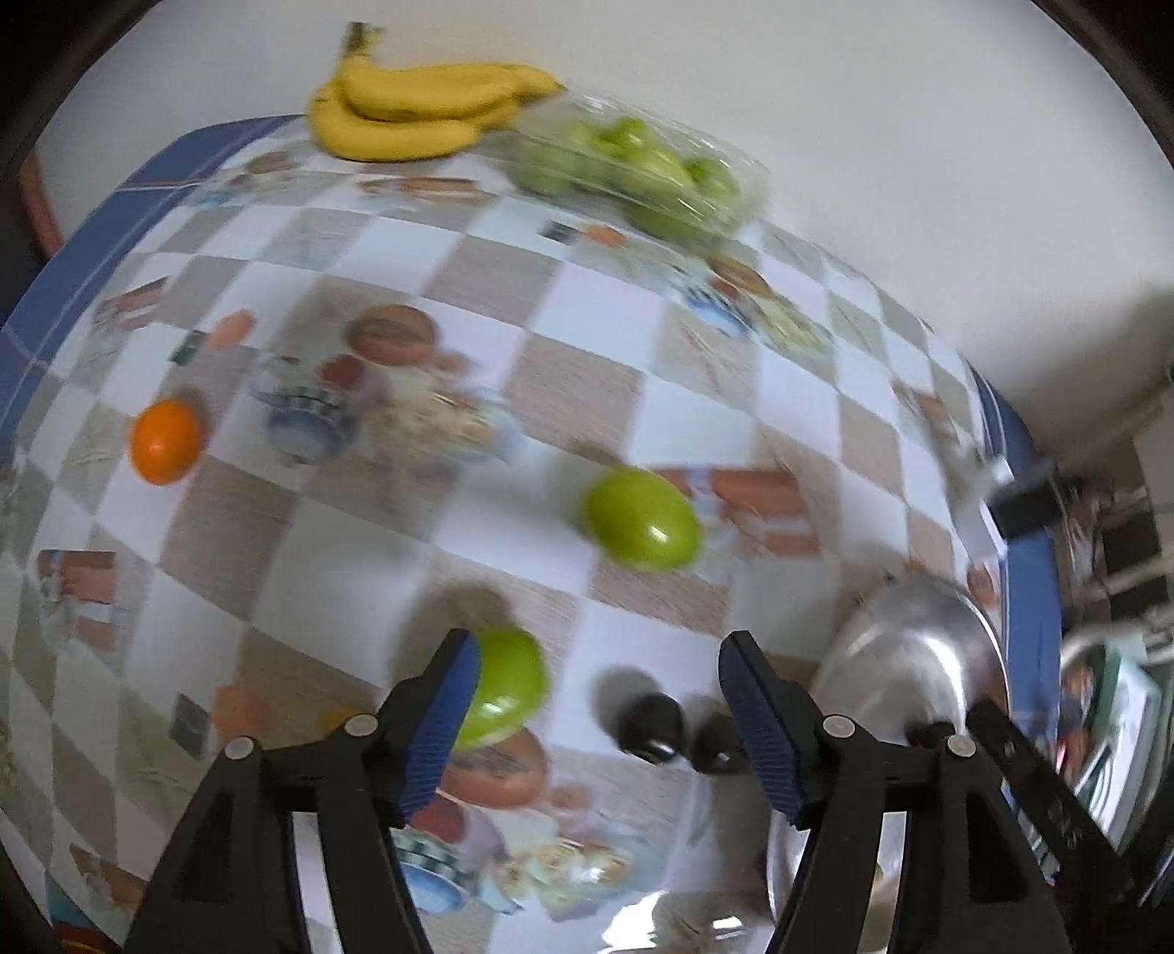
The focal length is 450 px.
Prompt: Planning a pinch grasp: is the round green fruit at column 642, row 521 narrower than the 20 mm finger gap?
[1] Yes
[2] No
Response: [2] No

